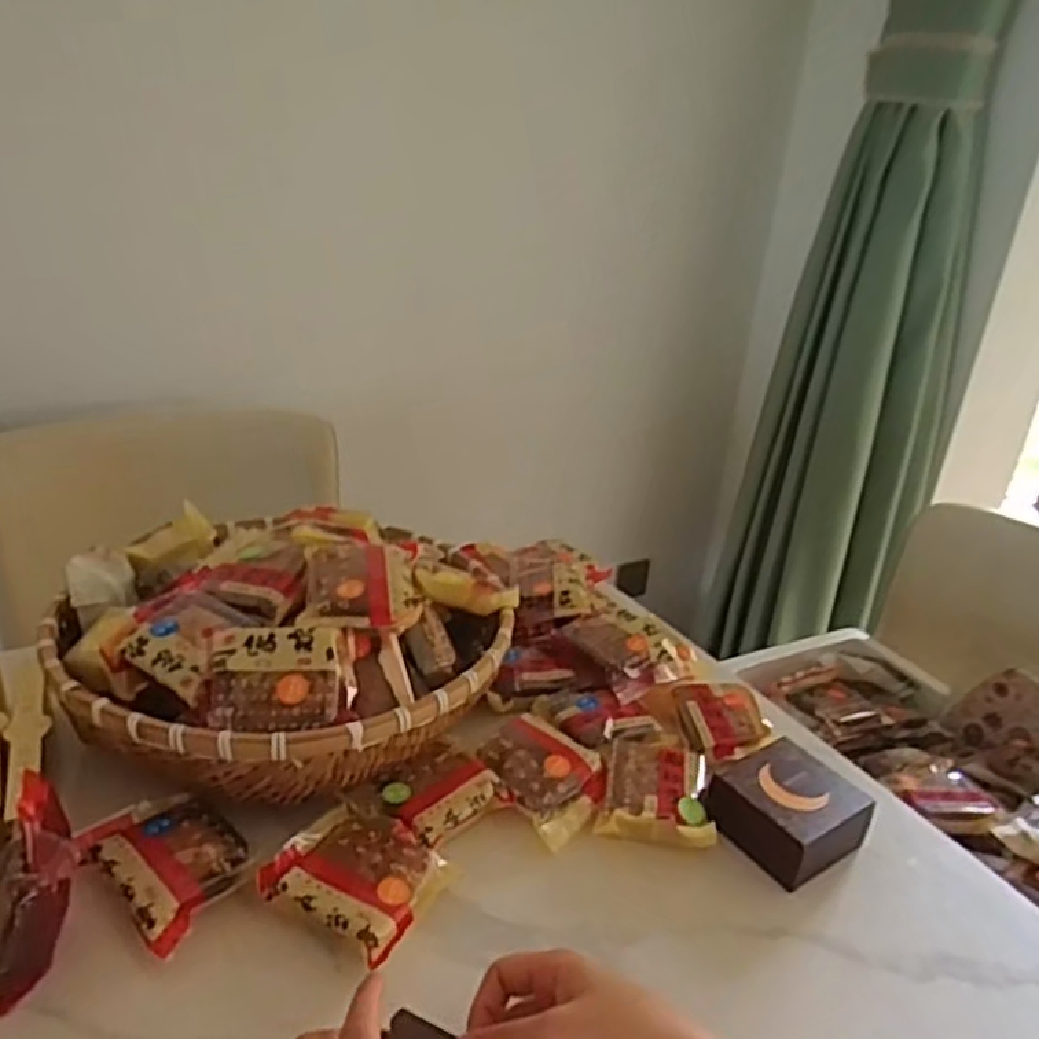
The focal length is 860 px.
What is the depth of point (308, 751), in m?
0.634
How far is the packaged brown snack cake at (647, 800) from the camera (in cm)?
67.0
